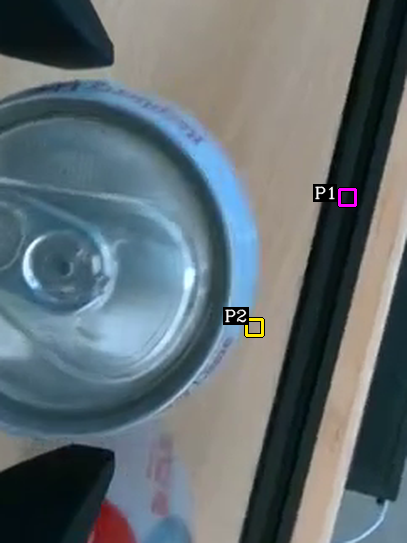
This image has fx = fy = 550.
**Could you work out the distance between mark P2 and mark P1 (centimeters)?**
6.3

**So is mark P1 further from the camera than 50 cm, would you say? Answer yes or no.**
no

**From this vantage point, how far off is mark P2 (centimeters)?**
22.2

